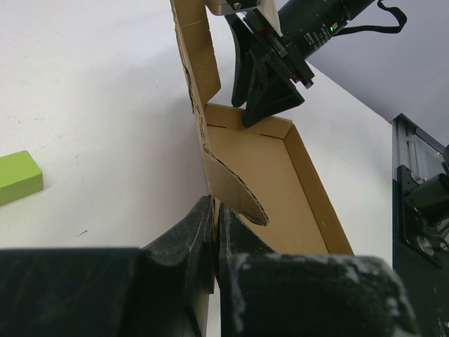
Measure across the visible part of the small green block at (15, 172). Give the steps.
True size ~ 3.2 cm
Opposite edges: (10, 154), (23, 196)
Size in the image = sqrt((23 - 10)**2 + (196 - 154)**2) = 44 px
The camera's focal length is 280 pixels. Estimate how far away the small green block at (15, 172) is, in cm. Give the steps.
Distance from the camera = focal length * true size / size in the image = 280 * 3.2 / 44 = 20.4 cm
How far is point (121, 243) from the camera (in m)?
0.22
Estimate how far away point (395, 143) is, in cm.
57.8
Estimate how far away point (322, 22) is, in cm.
25.9
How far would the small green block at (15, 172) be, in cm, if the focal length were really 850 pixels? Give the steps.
Distance from the camera = focal length * true size / size in the image = 850 * 3.2 / 44 = 61.8 cm
